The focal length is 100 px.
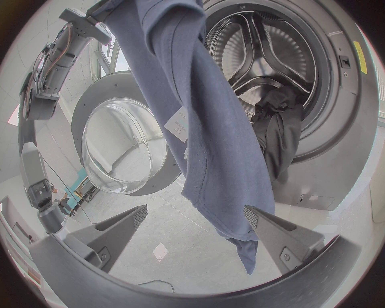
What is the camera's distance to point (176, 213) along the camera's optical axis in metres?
0.540

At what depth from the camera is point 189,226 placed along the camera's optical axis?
447mm

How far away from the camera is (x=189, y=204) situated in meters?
0.561

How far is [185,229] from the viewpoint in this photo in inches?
17.47

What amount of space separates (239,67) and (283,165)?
1.387 feet

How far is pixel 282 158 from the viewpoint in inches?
6.81

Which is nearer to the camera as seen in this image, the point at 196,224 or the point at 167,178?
the point at 167,178

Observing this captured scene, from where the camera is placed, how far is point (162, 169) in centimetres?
35.4

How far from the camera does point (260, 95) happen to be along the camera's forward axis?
371 mm

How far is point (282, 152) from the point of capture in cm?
17.1

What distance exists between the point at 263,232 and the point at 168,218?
1.984ft

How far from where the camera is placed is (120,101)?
0.786 ft

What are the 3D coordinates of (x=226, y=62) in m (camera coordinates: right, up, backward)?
(0.154, 0.416, -0.363)

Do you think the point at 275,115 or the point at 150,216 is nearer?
the point at 275,115

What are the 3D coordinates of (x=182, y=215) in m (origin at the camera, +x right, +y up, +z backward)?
(-0.054, -0.337, -0.515)

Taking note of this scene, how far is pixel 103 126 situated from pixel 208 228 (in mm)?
560

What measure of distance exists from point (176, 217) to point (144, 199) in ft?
1.350

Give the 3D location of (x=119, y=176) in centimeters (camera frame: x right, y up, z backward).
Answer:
(-27.1, -8.1, -33.1)

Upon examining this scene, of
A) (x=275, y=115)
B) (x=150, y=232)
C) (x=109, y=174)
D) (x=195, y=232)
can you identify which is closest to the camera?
(x=275, y=115)

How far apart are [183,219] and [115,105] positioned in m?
0.576

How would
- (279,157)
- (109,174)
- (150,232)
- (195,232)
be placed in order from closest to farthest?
1. (279,157)
2. (109,174)
3. (195,232)
4. (150,232)

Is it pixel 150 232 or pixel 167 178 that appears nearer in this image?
pixel 167 178

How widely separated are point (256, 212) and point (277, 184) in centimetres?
30.4
